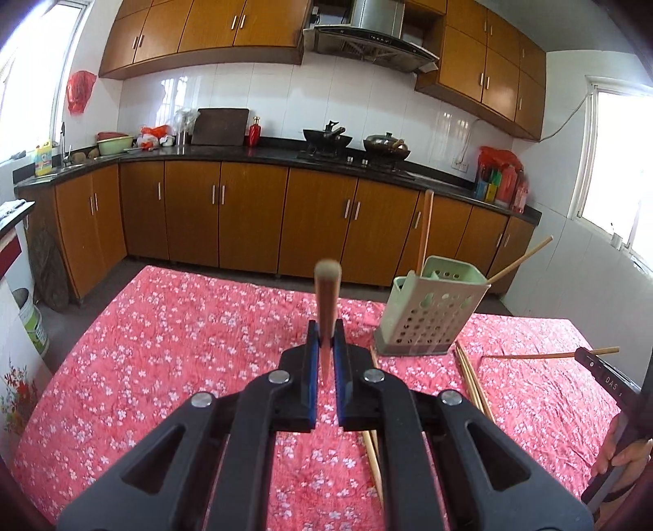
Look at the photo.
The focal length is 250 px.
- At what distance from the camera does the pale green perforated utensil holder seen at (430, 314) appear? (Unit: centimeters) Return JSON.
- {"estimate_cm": 31.0}
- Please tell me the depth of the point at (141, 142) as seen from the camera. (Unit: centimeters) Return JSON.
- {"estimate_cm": 132.0}
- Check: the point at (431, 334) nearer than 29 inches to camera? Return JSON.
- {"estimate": true}
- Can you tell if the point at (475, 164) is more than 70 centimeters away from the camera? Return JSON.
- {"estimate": true}
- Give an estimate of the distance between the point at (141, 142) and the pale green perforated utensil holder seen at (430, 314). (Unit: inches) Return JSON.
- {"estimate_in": 81.4}
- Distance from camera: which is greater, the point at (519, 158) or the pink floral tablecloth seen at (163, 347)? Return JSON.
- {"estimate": "point at (519, 158)"}
